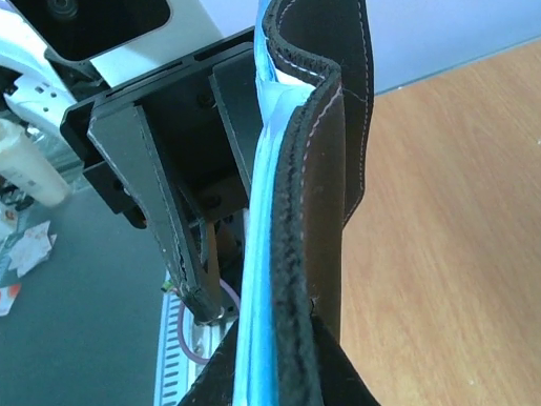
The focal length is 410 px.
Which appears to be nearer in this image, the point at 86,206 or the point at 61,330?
the point at 61,330

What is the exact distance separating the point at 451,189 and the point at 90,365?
1.683 ft

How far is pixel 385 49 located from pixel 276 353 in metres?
0.72

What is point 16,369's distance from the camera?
58.2cm

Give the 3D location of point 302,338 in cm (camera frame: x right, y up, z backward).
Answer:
(0.5, -2.2, -6.7)

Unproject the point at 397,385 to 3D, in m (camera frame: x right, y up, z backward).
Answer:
(0.122, -0.175, -0.398)

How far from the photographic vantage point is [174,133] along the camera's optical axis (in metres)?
0.16

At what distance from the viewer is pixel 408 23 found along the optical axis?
2.193 feet

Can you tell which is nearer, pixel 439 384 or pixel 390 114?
pixel 439 384

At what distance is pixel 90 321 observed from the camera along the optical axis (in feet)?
1.93

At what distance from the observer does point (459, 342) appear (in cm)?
40.1

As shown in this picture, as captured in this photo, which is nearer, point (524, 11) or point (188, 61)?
point (188, 61)

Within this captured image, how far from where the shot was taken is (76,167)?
2.853ft

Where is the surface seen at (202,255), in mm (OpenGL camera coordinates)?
(-20, -15, -120)

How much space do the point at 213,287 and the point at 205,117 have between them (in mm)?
72

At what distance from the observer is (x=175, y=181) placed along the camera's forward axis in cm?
13.4

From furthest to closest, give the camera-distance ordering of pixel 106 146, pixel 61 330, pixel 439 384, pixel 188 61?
pixel 61 330 → pixel 439 384 → pixel 188 61 → pixel 106 146

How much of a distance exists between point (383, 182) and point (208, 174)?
425mm

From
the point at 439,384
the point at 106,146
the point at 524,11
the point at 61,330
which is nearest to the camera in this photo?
the point at 106,146

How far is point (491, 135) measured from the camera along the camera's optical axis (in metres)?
0.54

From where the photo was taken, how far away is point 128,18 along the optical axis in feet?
0.44

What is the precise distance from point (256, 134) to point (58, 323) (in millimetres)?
599

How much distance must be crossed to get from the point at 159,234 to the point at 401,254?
1.349 feet
